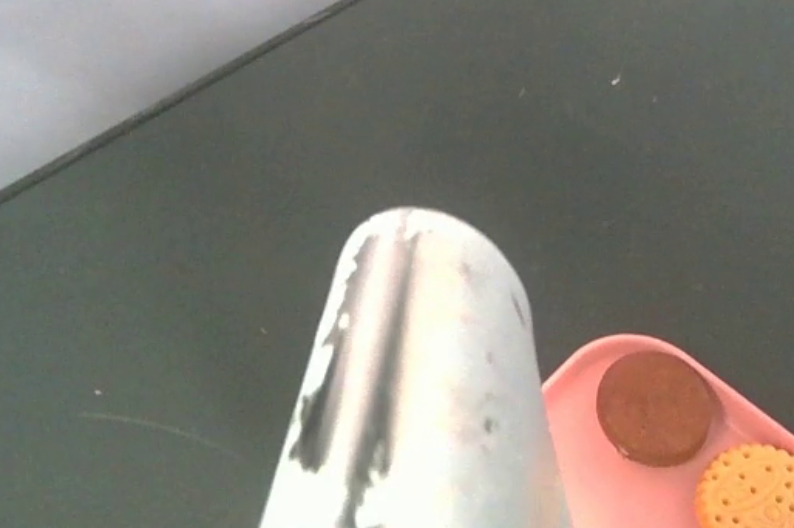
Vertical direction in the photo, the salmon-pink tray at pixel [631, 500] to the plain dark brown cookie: up.
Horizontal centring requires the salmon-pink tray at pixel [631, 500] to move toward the left.
